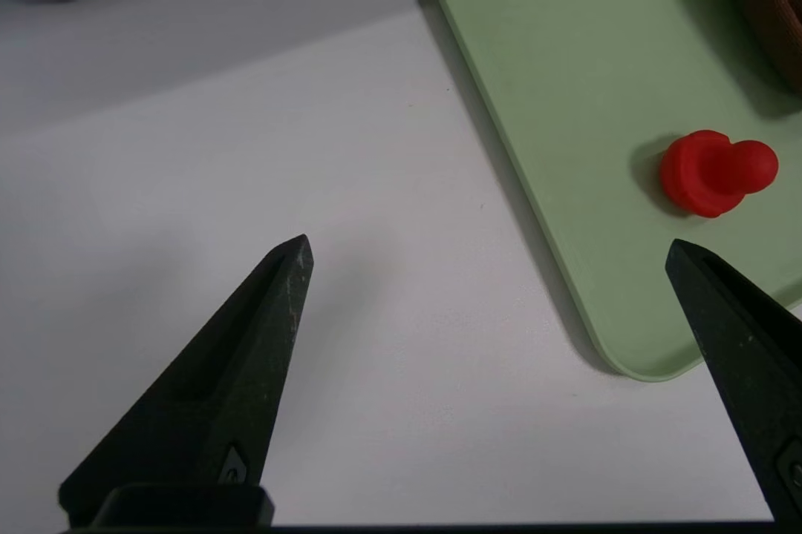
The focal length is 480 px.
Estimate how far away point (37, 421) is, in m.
0.19
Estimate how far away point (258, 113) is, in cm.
22.4
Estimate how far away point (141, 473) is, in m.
0.06
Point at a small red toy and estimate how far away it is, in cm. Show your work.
Pixel: (716, 172)
Endpoints: (706, 217), (726, 135)
Span in the image = √((726 - 706)² + (217 - 135)²) = 84 px
True span ≈ 4.3 cm
Distance = focal length · true span / span in the image = 480 · 4.3 / 84 = 24.6 cm
